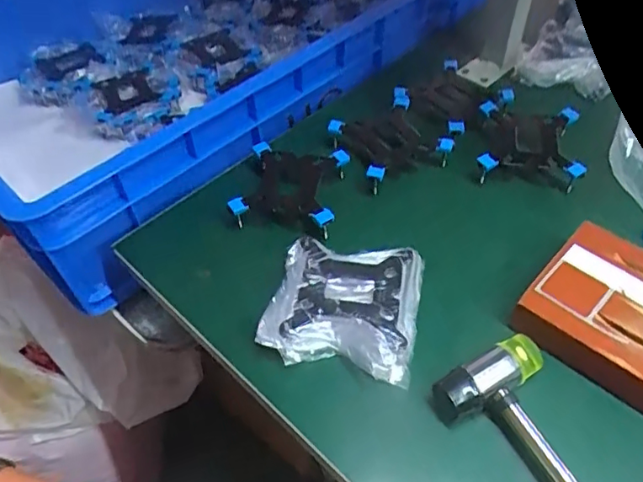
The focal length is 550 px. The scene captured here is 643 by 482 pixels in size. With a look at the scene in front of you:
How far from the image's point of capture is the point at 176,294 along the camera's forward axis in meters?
0.424

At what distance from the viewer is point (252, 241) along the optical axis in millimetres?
464

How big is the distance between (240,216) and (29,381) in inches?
19.89

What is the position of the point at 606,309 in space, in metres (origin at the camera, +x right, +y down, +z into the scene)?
(0.193, 0.047, 0.371)

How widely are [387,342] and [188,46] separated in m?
0.524

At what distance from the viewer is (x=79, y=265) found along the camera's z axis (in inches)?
18.48

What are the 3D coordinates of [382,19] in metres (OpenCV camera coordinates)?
(0.070, -0.253, 0.625)

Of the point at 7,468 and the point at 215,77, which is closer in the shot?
the point at 7,468

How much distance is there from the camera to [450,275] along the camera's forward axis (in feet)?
1.772

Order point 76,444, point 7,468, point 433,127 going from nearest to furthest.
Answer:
1. point 7,468
2. point 433,127
3. point 76,444

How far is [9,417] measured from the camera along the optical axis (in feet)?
2.580

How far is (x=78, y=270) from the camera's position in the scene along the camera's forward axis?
47.5 cm

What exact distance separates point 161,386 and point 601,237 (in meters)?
0.602

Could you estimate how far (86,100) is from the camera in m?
0.629

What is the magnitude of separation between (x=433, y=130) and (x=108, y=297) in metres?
0.360

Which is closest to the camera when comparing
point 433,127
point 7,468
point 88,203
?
point 7,468

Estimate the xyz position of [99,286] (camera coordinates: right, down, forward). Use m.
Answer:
(-0.203, 0.041, 0.501)

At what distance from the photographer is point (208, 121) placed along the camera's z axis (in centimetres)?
48.4

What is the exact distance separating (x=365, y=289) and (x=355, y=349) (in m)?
0.048

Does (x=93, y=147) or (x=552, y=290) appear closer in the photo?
(x=552, y=290)

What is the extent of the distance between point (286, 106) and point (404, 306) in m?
0.270

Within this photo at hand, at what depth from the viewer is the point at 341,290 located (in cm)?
39.9

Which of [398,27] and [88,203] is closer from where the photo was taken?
[88,203]
